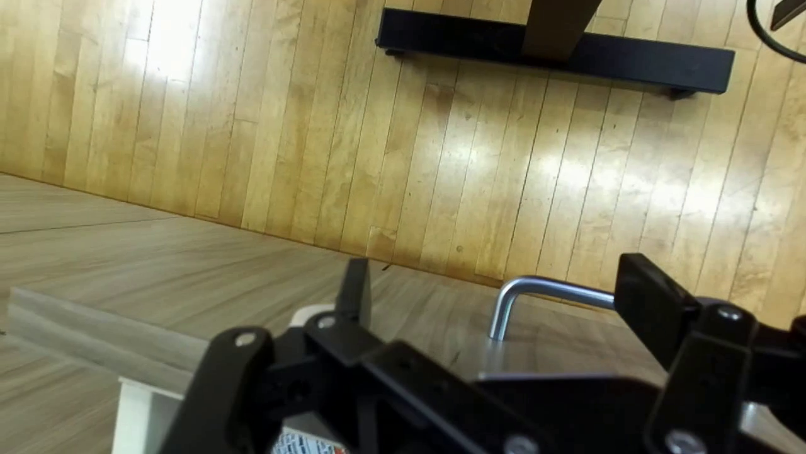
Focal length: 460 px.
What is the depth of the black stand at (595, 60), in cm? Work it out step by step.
Physical size ≈ 61.5 cm
Opposite edges: (378, 34), (728, 77)
Size in the image = √((728 - 378)² + (77 - 34)²) = 353 px
Distance from the camera = focal length · physical size / size in the image = 460 · 61.5 / 353 = 80.1 cm
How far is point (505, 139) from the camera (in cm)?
90.5
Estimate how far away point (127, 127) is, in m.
1.051
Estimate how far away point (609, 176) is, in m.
0.878
